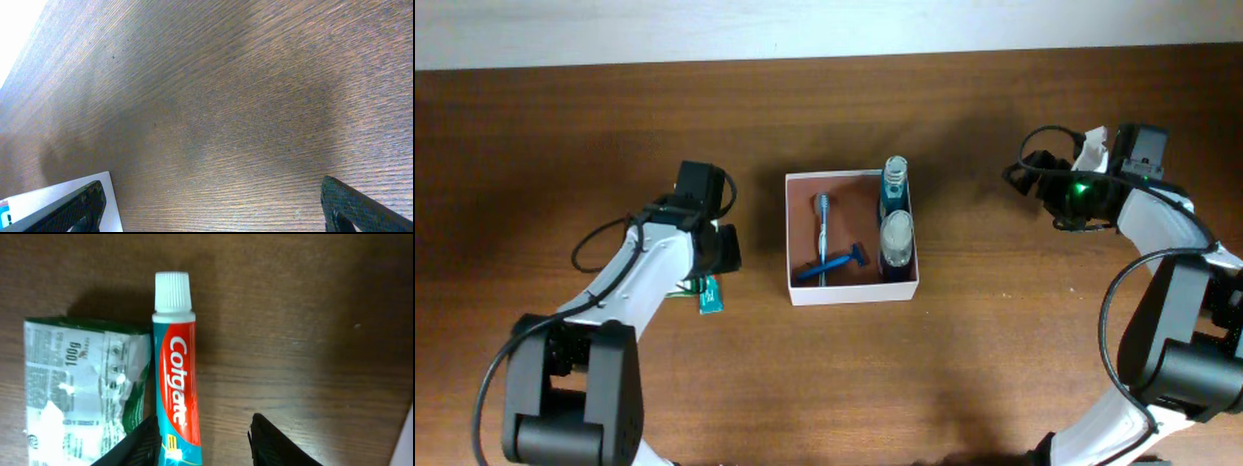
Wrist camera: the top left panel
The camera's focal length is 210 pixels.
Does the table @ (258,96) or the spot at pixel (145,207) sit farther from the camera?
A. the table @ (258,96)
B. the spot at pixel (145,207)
B.

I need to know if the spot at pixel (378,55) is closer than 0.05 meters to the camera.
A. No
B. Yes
A.

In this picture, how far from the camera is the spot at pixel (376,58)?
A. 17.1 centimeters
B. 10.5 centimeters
B.

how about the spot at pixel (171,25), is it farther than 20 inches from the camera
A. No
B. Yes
A.

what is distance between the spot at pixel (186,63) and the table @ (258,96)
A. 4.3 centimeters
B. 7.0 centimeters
B.

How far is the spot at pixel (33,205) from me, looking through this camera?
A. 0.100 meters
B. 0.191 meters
B.

